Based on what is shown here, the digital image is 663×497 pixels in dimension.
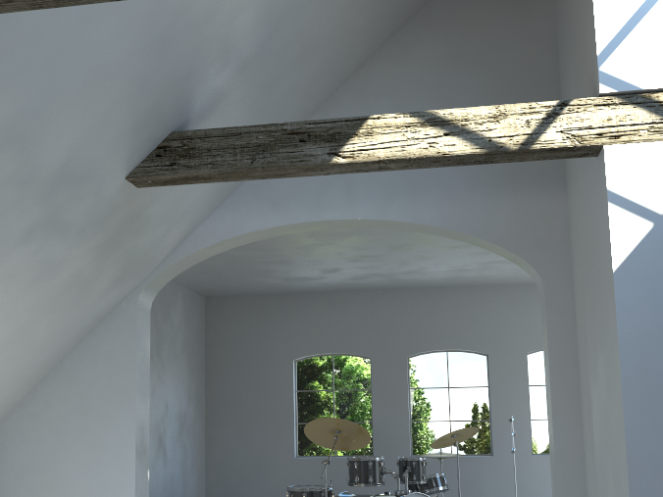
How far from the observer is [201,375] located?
34.7ft

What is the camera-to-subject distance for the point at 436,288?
10561 millimetres

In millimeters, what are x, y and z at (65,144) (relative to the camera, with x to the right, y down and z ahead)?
(-1179, -461, 3827)

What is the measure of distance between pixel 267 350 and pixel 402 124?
675 centimetres

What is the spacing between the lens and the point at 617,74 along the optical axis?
420 centimetres

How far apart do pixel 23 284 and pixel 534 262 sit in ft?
9.74

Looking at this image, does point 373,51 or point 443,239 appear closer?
point 373,51

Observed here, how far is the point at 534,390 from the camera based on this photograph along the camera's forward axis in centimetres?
1028

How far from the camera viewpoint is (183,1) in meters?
3.72

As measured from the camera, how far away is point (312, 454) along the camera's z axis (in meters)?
10.5

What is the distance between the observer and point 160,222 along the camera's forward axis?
5174 millimetres

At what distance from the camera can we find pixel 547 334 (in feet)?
17.2

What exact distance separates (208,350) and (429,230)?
228 inches

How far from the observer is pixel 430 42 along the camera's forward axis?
570 cm

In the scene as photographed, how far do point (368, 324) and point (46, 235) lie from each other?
6651 mm

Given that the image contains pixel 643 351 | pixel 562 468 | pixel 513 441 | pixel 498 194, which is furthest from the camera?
pixel 513 441

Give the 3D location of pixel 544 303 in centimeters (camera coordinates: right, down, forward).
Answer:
(128, 33, 531)

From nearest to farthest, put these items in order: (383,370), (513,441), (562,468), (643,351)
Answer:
1. (643,351)
2. (562,468)
3. (513,441)
4. (383,370)

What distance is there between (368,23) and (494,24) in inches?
35.3

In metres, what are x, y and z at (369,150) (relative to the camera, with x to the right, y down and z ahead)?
(0.18, -0.48, 4.31)

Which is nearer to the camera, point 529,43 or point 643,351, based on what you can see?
point 643,351

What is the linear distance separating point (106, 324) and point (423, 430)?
18.5 feet

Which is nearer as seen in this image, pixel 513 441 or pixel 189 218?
pixel 189 218
